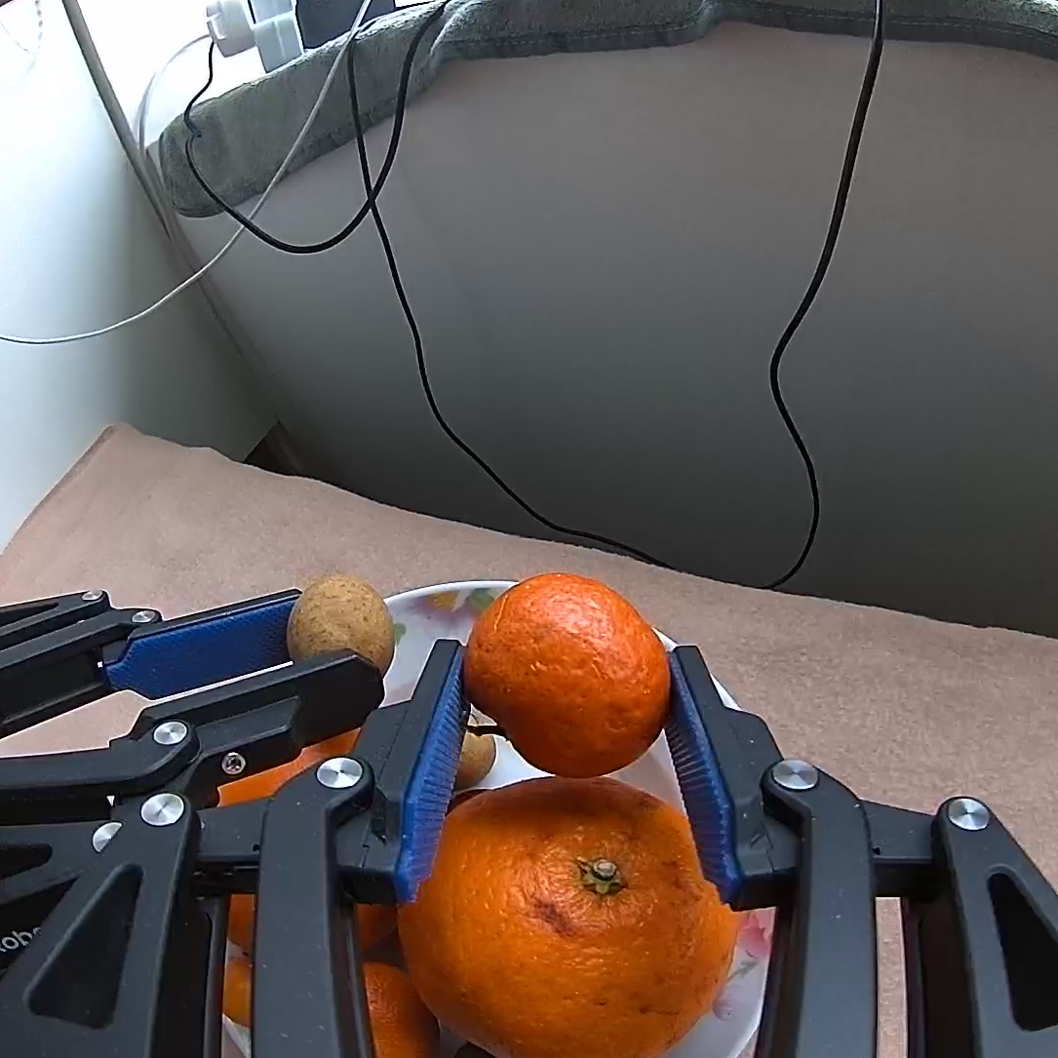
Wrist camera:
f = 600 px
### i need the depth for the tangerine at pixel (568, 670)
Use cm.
Roughly 9.7 centimeters.

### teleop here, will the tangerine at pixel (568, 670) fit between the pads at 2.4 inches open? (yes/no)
Yes.

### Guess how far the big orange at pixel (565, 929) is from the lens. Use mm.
Somewhere near 85 millimeters.

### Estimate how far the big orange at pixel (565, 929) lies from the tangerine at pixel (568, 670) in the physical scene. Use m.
0.047 meters or so.

